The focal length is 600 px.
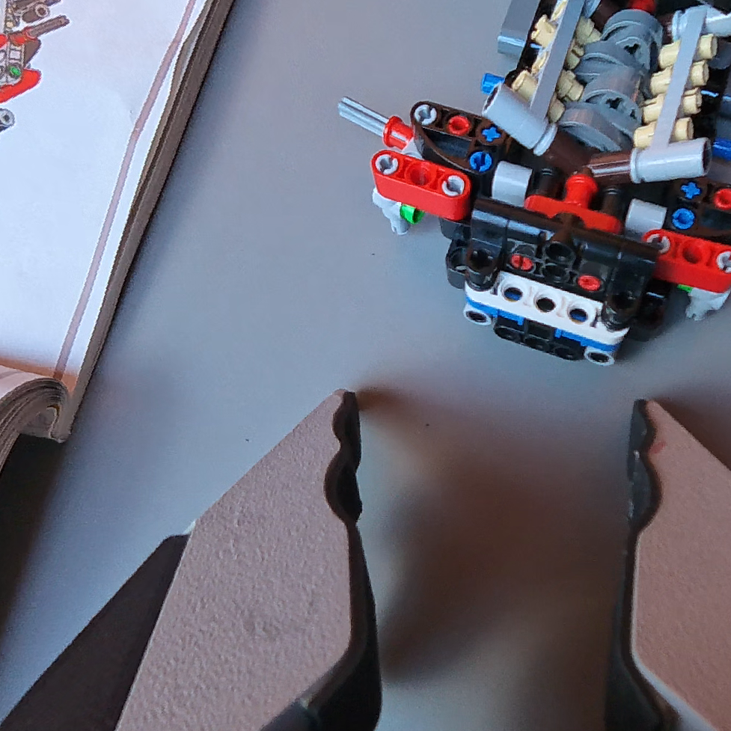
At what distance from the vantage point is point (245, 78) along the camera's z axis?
20.2 centimetres

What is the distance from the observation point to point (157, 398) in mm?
170

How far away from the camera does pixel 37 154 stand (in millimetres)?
199

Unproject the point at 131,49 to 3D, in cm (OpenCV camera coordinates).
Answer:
(-6.1, -8.7, 20.7)

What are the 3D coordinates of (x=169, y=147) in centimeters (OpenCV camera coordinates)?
(-5.0, -5.8, 19.6)

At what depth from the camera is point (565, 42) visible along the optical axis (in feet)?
0.483

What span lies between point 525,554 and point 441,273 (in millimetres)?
78

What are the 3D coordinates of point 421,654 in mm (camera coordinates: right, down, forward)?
(13, 67, 132)

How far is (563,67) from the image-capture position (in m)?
0.146

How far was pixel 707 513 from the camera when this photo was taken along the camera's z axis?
0.083m

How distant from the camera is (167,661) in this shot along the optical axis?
7.4cm

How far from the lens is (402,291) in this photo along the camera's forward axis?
16.7 centimetres

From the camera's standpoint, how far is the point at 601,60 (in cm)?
15.0
